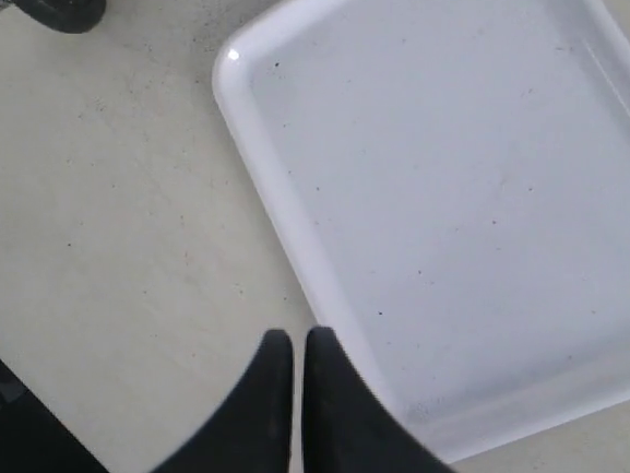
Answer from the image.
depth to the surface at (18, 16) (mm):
385
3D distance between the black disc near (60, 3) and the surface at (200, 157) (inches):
4.5
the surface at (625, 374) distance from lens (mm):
259
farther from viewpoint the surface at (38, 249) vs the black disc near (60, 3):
surface at (38, 249)
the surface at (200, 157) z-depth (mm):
335
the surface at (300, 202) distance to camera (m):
0.312
